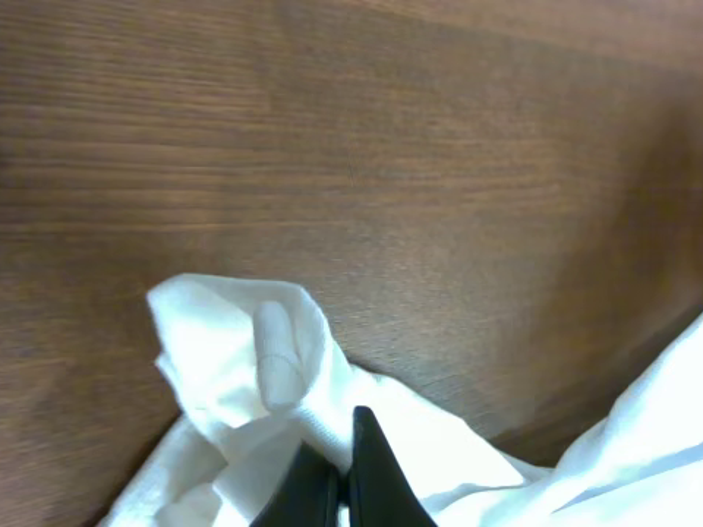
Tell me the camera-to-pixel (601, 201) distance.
Pixel (601, 201) sits 32.6 cm from the camera.

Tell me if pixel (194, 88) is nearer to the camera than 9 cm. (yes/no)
No

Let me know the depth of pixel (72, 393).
Pixel (72, 393) lies at roughly 17.5 cm from the camera.

